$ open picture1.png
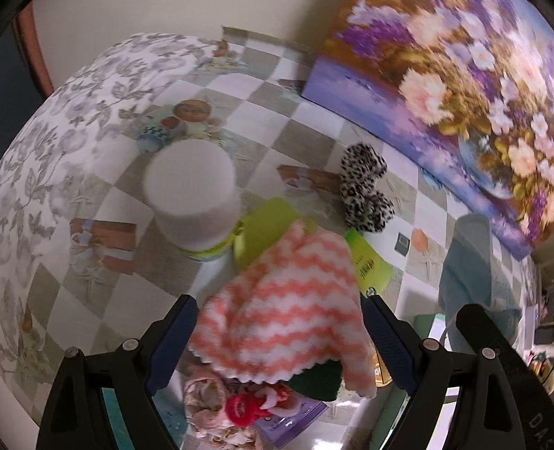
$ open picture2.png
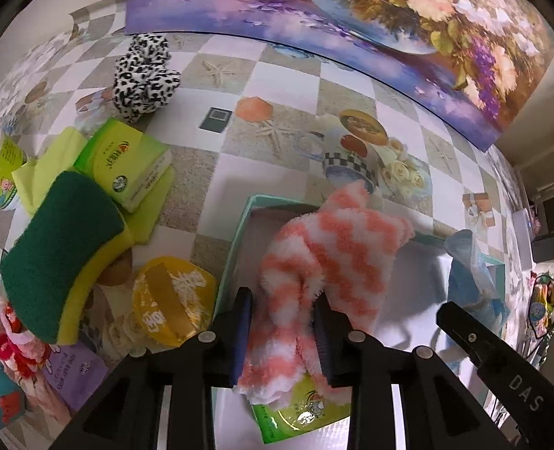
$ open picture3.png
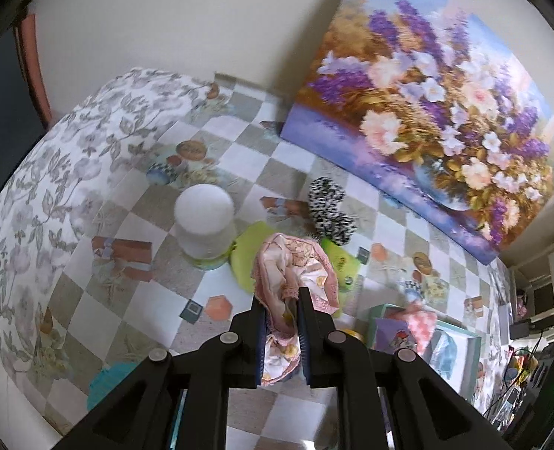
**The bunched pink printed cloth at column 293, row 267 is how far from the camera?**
Approximately 0.130 m

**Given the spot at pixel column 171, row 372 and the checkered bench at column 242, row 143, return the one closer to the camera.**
The spot at pixel column 171, row 372

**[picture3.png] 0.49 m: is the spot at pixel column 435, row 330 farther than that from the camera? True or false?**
False

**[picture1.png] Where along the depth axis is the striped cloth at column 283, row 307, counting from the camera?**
Approximately 0.138 m

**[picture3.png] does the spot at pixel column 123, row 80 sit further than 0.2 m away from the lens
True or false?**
True

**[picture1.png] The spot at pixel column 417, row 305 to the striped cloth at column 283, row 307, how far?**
Approximately 0.185 m

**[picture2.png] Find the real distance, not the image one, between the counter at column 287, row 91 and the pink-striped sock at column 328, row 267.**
Approximately 0.167 m

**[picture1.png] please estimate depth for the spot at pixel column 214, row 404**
Approximately 0.127 m

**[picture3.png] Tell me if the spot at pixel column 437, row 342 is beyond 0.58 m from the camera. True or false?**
False

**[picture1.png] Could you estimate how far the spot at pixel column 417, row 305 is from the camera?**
Approximately 0.220 m

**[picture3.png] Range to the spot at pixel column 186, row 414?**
Approximately 0.041 m

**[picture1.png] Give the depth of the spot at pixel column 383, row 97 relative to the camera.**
Approximately 0.253 m

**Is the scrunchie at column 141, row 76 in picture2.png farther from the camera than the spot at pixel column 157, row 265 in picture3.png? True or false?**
False

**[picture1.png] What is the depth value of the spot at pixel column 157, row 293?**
Approximately 0.178 m

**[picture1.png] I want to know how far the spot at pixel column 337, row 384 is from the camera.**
Approximately 0.134 m

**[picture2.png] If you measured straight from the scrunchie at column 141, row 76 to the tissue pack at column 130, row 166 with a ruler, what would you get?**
Approximately 0.093 m

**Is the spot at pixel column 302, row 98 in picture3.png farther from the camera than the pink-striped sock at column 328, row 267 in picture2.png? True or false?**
True

